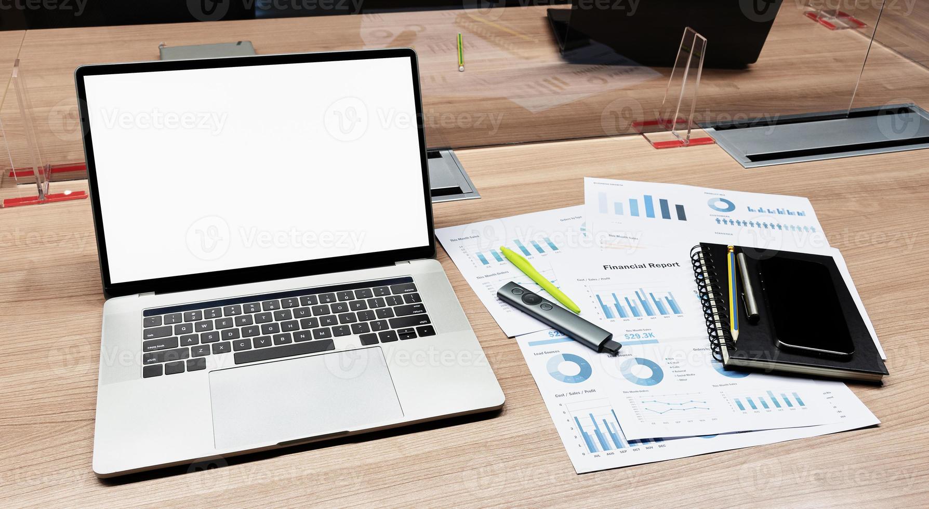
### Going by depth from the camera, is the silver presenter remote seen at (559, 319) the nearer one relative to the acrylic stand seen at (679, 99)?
yep

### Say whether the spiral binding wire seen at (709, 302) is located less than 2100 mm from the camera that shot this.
yep

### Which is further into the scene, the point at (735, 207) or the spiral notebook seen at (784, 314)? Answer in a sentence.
Comparing how far the point at (735, 207) and the spiral notebook seen at (784, 314) are from the camera, the farther is the point at (735, 207).

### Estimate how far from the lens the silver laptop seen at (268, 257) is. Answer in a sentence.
The silver laptop seen at (268, 257) lies at roughly 893 mm from the camera.

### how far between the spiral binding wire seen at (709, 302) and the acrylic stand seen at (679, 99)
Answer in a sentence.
The estimated distance from the acrylic stand seen at (679, 99) to the spiral binding wire seen at (709, 302) is 452 mm.

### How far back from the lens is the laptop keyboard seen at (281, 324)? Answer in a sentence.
The distance from the camera to the laptop keyboard seen at (281, 324) is 842 mm.

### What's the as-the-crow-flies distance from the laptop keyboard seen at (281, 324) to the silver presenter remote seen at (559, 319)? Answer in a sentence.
The straight-line distance between the laptop keyboard seen at (281, 324) and the silver presenter remote seen at (559, 319) is 257 mm.

